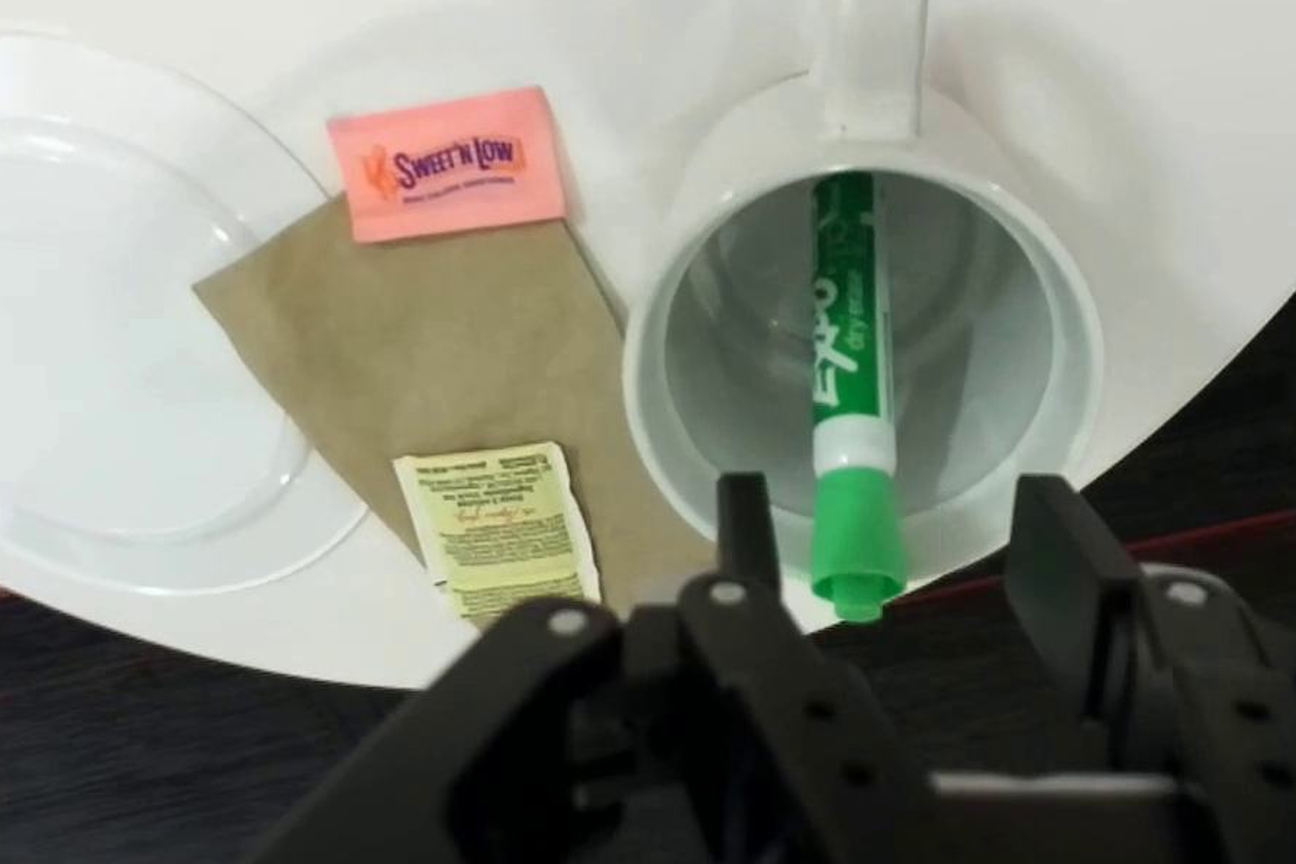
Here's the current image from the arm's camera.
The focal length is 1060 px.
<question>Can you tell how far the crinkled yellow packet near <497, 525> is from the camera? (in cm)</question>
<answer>Its depth is about 34.6 cm.</answer>
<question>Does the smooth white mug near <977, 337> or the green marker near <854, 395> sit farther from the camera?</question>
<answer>The smooth white mug, it's more distant.</answer>
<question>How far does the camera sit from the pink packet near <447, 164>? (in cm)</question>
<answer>The camera is 29.2 cm from the pink packet near <447, 164>.</answer>
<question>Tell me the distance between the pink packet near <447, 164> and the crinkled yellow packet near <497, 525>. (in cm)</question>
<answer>About 11.7 cm apart.</answer>
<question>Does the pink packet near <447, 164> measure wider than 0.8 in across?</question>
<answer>yes</answer>
